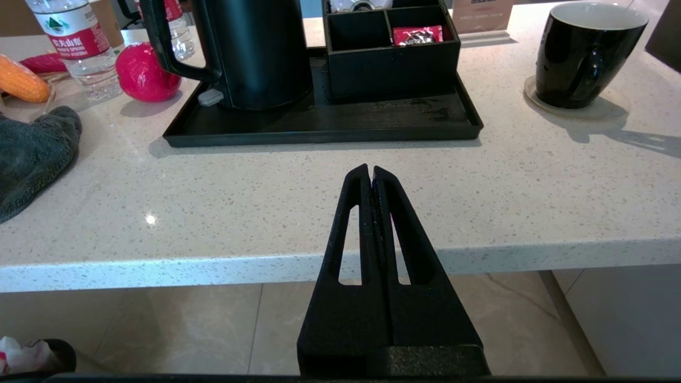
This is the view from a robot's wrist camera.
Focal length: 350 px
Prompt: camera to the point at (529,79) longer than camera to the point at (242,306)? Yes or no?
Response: No.

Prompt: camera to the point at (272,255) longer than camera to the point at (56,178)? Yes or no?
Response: No.

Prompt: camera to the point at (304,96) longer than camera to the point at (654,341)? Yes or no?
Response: No.

